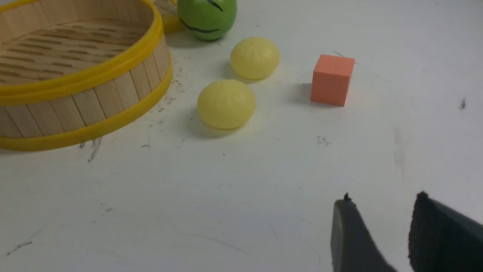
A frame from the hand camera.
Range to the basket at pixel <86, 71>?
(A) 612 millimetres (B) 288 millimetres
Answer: (B)
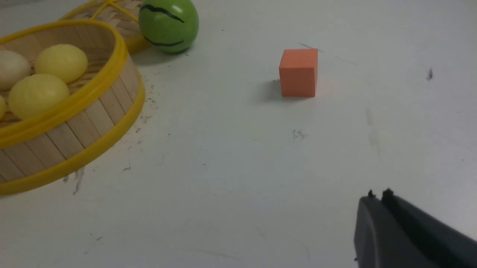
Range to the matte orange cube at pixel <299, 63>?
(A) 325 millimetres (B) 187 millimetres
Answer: (A)
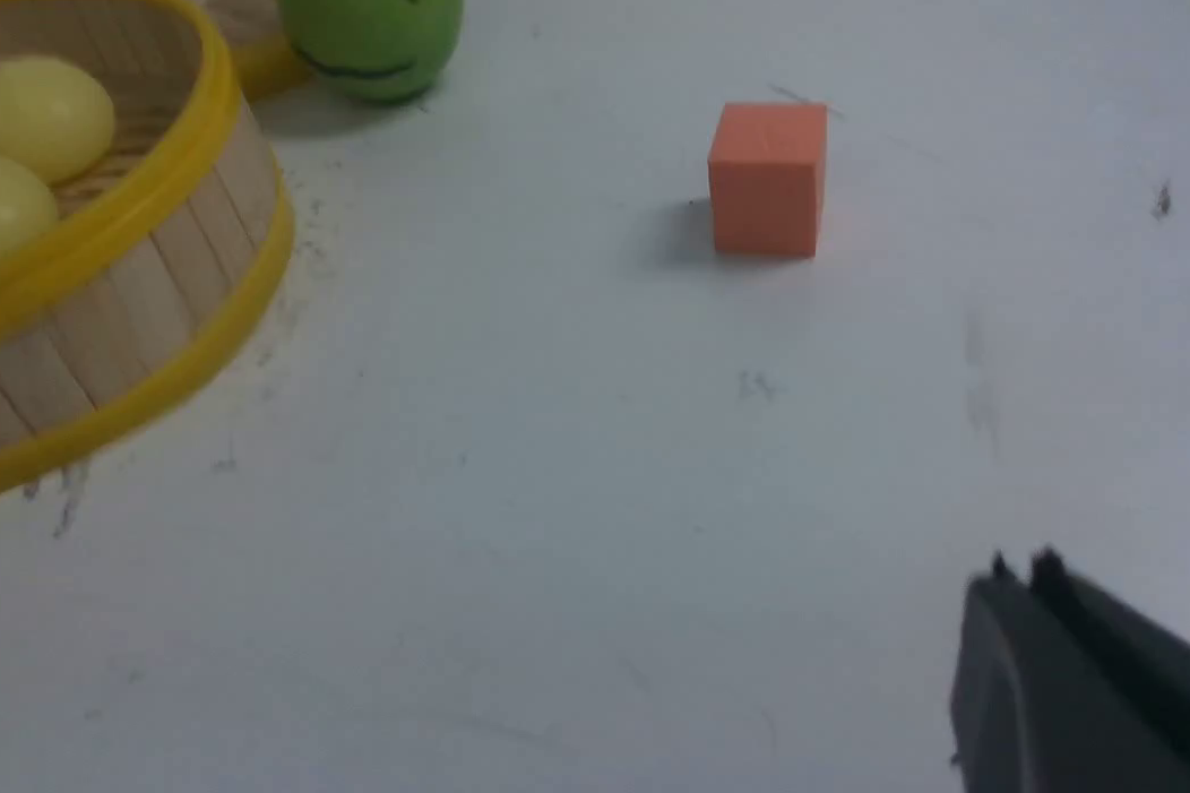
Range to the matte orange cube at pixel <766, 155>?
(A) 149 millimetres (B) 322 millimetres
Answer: (B)
